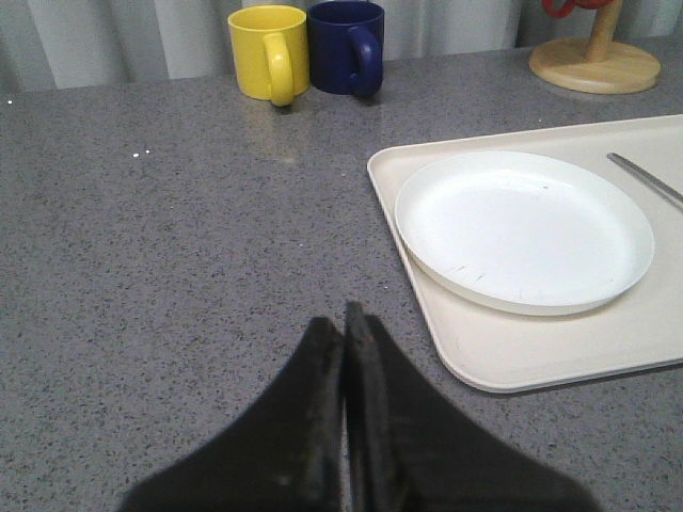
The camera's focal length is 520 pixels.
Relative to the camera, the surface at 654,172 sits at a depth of 47 centimetres.
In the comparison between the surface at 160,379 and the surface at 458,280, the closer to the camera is the surface at 160,379.
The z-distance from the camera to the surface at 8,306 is 37 centimetres.
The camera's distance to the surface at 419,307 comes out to 35 centimetres.
